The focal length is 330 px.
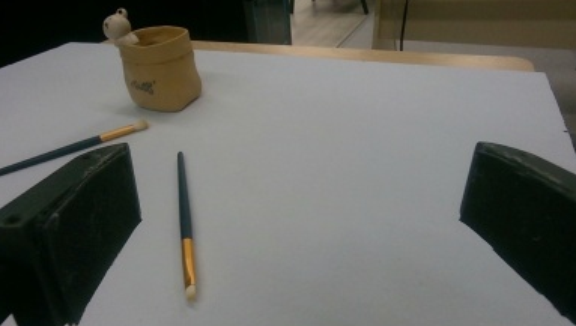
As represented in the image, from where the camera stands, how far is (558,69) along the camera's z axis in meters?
1.858

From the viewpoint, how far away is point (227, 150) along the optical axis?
296 mm

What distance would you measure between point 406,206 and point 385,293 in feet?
0.222

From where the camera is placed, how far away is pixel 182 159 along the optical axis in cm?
28.4

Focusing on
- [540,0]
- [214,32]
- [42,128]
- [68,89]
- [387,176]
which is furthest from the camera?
[214,32]

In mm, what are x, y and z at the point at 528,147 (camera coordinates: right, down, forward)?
(187, -12, 259)

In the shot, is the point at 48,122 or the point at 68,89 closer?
the point at 48,122

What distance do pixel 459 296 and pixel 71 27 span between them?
5.131ft

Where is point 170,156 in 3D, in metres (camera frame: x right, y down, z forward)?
(-0.108, -0.006, 0.297)

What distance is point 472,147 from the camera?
0.870ft

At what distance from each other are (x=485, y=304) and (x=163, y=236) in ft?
0.632

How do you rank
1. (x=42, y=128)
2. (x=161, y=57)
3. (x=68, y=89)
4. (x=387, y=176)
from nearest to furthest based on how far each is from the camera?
(x=387, y=176) → (x=161, y=57) → (x=42, y=128) → (x=68, y=89)

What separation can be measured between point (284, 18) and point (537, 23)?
1.342m

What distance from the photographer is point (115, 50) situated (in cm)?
58.2

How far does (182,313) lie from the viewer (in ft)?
0.576

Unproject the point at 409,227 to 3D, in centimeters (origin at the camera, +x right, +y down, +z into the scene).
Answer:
(7.6, 4.0, 20.7)

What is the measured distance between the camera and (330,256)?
196 millimetres

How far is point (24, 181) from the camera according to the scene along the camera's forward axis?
0.287 metres

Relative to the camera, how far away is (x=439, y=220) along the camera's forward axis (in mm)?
209

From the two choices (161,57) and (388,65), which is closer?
(161,57)

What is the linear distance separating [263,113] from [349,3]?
11.938 ft

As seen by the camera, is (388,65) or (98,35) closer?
(388,65)

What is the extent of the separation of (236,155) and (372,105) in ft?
0.488
